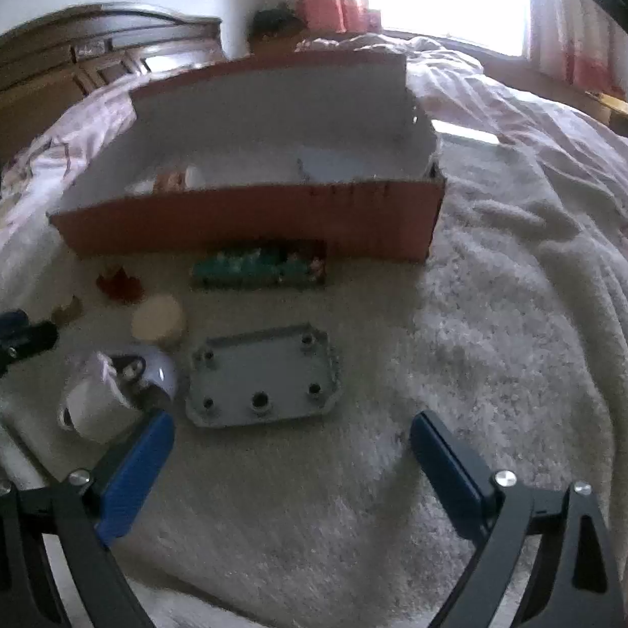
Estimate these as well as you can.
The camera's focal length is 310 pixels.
* **the grey plate longest visible dimension:** 70 millimeters.
* **depth at the grey plate:** 136 millimeters.
